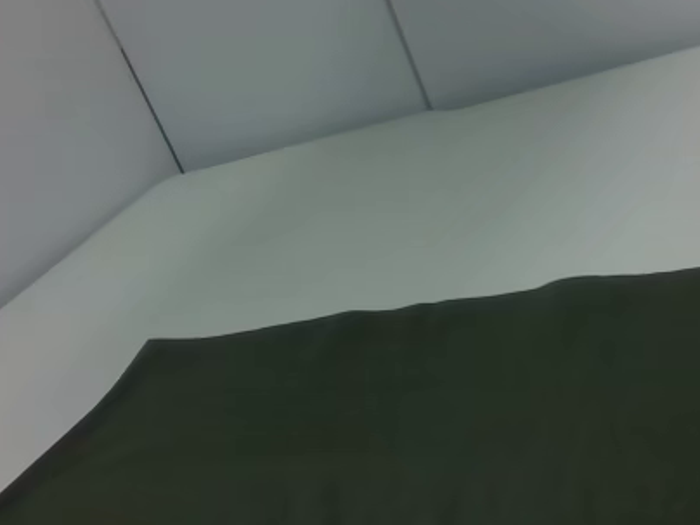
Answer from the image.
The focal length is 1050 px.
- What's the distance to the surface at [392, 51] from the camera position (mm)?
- 1063 mm
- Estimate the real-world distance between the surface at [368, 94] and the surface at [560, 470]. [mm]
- 696 mm
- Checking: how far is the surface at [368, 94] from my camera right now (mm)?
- 1105 mm
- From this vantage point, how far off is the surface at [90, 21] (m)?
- 1.222 m
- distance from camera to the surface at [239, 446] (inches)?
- 23.9 in
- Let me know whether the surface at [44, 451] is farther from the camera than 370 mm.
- yes
